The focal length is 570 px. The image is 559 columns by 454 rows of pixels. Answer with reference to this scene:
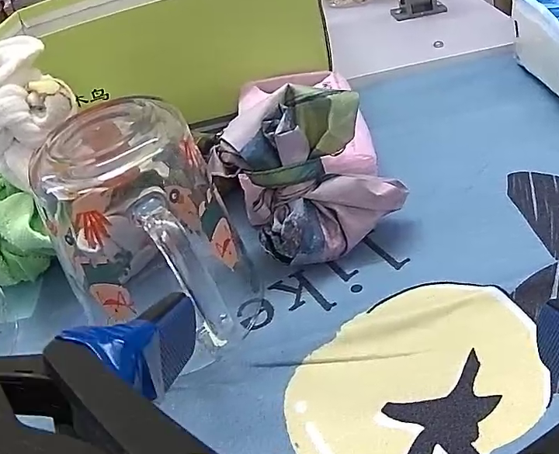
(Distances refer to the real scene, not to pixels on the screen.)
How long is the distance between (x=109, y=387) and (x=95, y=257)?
5.18 inches

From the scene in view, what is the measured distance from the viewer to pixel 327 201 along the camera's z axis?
0.256 m

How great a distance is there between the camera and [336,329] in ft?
0.780

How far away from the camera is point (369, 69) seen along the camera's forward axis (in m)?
0.397

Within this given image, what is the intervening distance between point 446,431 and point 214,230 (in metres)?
0.114

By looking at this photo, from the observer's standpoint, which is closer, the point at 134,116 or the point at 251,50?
the point at 134,116

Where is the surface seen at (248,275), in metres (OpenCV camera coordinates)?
(-0.014, 0.022, 0.264)

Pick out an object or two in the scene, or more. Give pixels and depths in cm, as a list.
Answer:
- worktop [532, 148]: 30.0 cm

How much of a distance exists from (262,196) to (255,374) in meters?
0.088

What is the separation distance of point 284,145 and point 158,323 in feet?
0.504

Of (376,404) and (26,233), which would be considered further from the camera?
(26,233)

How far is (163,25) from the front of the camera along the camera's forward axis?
1.112ft

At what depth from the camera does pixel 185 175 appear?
0.686 feet

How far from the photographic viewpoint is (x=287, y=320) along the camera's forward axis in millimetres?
248

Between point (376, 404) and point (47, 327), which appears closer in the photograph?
point (376, 404)

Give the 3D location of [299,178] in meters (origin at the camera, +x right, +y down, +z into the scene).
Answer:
(0.009, -0.022, 0.259)

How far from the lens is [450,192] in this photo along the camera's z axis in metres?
0.289

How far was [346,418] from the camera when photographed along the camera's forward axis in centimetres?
20.3
